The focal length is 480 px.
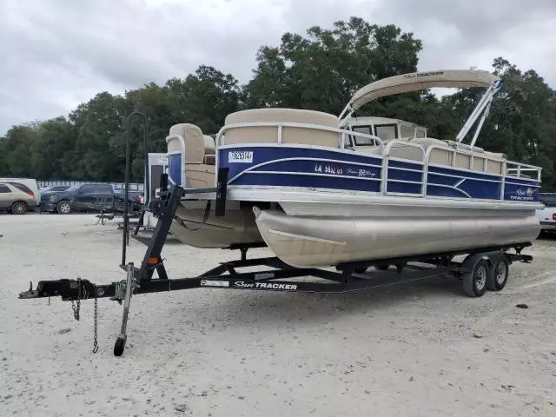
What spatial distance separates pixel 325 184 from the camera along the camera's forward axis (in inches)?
199

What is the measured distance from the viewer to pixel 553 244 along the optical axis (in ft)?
48.4

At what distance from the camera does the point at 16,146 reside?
3098 inches

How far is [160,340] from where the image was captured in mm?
4836

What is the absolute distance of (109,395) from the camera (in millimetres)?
3580

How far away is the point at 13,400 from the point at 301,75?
26.9 m

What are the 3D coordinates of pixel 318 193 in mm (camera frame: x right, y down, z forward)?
(419, -158, 4953)

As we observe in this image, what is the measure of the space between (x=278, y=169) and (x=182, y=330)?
2.04m

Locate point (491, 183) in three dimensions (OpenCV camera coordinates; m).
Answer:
(3.41, -0.40, 7.62)

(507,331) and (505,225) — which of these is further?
(505,225)

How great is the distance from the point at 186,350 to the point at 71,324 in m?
1.53

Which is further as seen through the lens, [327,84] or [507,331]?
[327,84]

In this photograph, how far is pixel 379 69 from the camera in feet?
90.0

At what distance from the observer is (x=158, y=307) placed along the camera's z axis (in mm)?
6094

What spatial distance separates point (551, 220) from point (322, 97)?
46.0ft

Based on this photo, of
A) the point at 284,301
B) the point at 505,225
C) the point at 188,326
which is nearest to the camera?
the point at 188,326

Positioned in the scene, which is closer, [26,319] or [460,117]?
[26,319]

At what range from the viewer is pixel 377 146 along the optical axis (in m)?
6.96

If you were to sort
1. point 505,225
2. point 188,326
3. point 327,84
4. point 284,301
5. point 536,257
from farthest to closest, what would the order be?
point 327,84 > point 536,257 > point 505,225 > point 284,301 > point 188,326

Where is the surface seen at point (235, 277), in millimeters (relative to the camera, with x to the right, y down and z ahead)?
(-476, 780, 5387)

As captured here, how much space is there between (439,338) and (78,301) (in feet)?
12.1

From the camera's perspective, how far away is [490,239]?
7.64 meters

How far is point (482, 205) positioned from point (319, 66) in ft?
64.3
